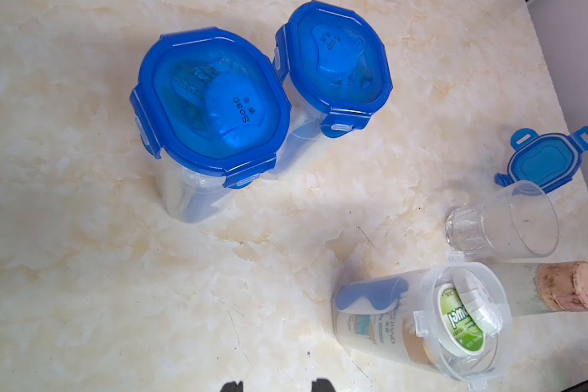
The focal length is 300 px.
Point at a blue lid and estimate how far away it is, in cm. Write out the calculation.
Location: (211, 105)
Opposite edges: (139, 73), (286, 133)
Apparent span = sqrt((286 - 139)^2 + (133 - 73)^2) = 159 px
True span: about 8.4 cm
Distance = focal length * true span / apparent span = 300 * 8.4 / 159 = 15.8 cm
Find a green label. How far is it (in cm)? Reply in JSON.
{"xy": [465, 332], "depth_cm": 20.2}
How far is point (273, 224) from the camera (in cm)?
32.5
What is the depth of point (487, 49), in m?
0.542
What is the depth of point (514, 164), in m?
0.462
